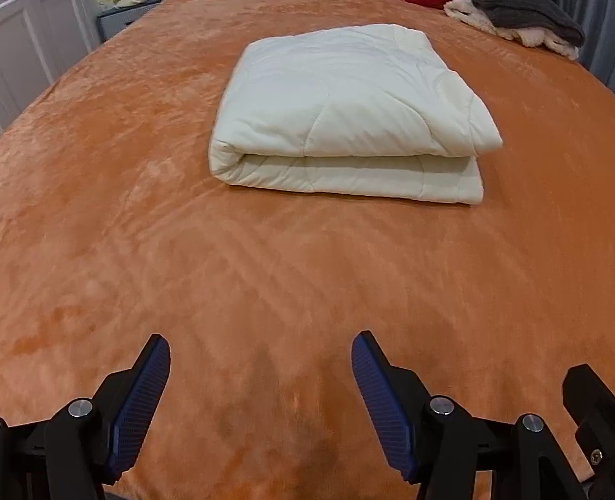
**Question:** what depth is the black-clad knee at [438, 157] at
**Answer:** not in view

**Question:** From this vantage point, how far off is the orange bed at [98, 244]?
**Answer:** 267 mm

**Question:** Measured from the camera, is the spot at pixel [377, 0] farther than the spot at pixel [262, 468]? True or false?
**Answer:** true

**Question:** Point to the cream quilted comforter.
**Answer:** [348, 113]

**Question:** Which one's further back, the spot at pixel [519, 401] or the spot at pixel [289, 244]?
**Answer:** the spot at pixel [289, 244]

